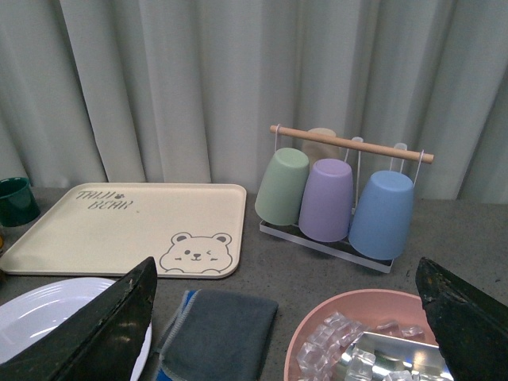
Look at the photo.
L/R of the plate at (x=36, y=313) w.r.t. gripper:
left
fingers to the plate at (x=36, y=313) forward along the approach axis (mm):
193
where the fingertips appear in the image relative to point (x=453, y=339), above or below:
above
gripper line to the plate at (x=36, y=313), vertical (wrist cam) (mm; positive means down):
+262
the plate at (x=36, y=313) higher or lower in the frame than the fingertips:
lower
